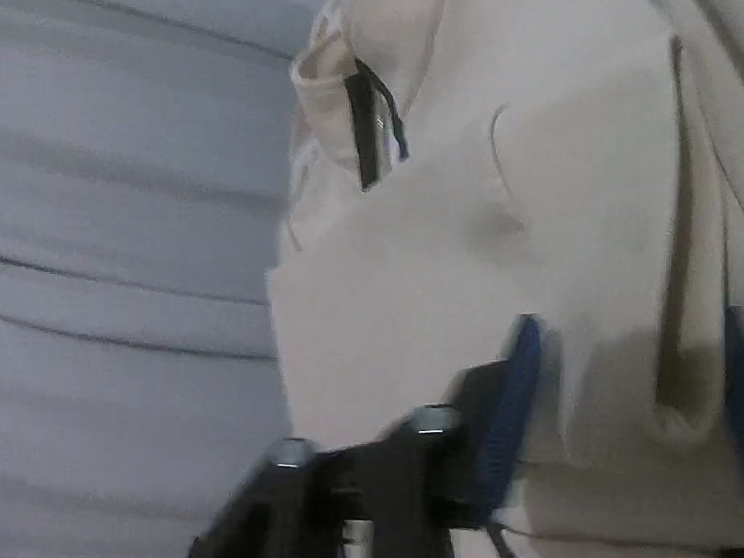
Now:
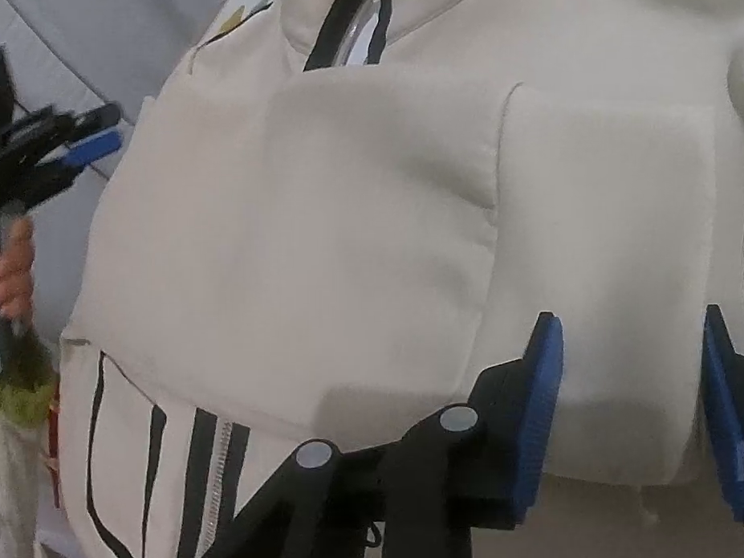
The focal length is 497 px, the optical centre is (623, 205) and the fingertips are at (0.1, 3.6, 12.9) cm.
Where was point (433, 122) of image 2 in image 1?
[457, 177]
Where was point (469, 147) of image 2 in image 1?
[486, 185]
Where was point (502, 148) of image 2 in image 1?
[504, 173]
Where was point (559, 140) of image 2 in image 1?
[543, 139]
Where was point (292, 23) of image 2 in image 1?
[335, 151]
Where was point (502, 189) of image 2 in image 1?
[520, 208]
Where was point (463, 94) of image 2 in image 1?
[467, 140]
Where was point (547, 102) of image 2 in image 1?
[522, 109]
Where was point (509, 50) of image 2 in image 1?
[480, 72]
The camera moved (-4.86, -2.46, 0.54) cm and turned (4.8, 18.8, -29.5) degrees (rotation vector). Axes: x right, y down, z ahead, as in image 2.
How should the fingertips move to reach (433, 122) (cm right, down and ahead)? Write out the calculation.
Same point in image 1: (457, 177)
Lens distortion: small
Corrected for the turn = (457, 177) rotated by (-4.8, -18.8, 29.5) degrees = (289, 79)
Shift in x = 289 - 433 = -144 px
Pixels from centre = 289 - 623 = -334 px
Depth = (focal length · move right - pixels from centre · move ahead) / shift = (497 · (-4.86) - (-334) · 0.54) / (-144) = (-2415.42 - (-180.36)) / (-144) = -2235.06 / (-144) = 15.5 cm
Right of the camera ≈ -6.4 cm
Down from the camera ≈ -2.8 cm
From the fingertips = (right, down, depth) - fingertips = (-6.4, -2.8, 15.5) - (0.1, 3.6, 12.9) = (-6.5, -6.4, 2.6) cm
Would closing now pinch that exact spot? no
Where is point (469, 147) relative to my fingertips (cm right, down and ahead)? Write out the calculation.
Same point in image 1: (486, 185)
Lens distortion: small
Corrected for the turn = (486, 185) rotated by (-4.8, -18.8, 29.5) degrees = (318, 105)
Shift in x = 318 - 469 = -151 px
Pixels from centre = 318 - 623 = -305 px
Depth = (focal length · move right - pixels from centre · move ahead) / shift = (497 · (-4.86) - (-305) · 0.54) / (-151) = (-2415.42 - (-164.7)) / (-151) = -2250.72 / (-151) = 14.9 cm
Right of the camera ≈ -4.8 cm
Down from the camera ≈ -1.8 cm
From the fingertips = (right, down, depth) - fingertips = (-4.8, -1.8, 14.9) - (0.1, 3.6, 12.9) = (-4.9, -5.4, 2.0) cm
Would closing now pinch that exact spot? no
